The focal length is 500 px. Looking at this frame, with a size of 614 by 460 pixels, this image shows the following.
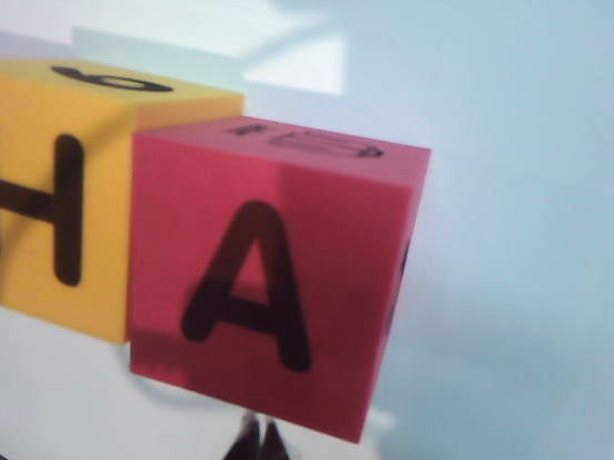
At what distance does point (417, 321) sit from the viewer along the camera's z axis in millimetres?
140

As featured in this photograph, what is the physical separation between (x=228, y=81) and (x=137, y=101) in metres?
0.05

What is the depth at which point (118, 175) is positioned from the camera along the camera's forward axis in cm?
9.5

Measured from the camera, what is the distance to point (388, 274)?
3.35 inches

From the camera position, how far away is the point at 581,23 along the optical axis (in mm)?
111

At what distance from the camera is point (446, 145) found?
0.12 metres

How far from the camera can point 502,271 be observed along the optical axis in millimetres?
130

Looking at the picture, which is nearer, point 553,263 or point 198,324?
point 198,324

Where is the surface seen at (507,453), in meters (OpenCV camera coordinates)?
(0.057, 0.064, 0.143)

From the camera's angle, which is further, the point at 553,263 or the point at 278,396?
the point at 553,263

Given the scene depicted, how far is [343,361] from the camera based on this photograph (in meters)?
0.09

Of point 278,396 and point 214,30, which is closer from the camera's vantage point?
point 278,396

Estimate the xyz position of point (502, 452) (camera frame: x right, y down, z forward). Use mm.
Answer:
(56, 64, 143)

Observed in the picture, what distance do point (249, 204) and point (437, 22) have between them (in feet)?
0.22

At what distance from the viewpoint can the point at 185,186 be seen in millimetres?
91

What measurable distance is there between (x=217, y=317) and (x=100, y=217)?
30 mm

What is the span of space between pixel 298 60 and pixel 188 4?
33 millimetres

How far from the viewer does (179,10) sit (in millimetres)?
135

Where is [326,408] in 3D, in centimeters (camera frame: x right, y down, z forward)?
(0.4, 3.4, 9.6)

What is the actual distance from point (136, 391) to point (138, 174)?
0.11 meters

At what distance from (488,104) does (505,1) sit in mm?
22
